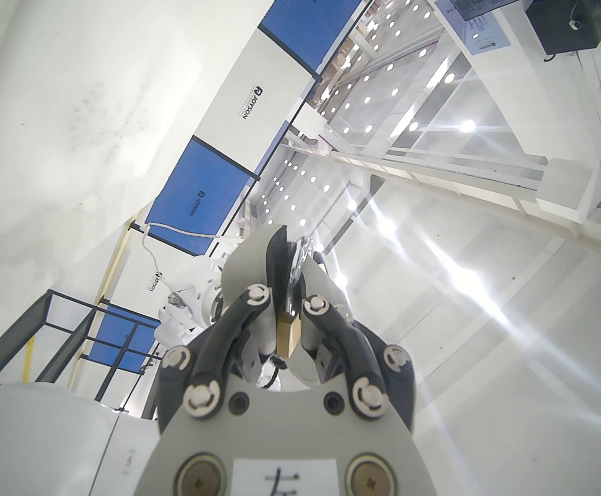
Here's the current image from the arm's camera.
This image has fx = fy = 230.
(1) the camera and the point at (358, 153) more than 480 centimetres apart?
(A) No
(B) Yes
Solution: B
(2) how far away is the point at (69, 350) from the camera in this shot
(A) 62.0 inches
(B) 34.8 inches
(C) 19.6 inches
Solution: A
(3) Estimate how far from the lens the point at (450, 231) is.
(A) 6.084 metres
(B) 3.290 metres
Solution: A
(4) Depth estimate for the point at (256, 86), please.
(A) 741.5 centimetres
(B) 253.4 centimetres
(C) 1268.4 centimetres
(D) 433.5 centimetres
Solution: B
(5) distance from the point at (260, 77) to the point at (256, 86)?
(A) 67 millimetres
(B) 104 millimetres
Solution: B
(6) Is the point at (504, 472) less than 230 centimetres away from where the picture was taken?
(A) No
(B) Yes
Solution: A
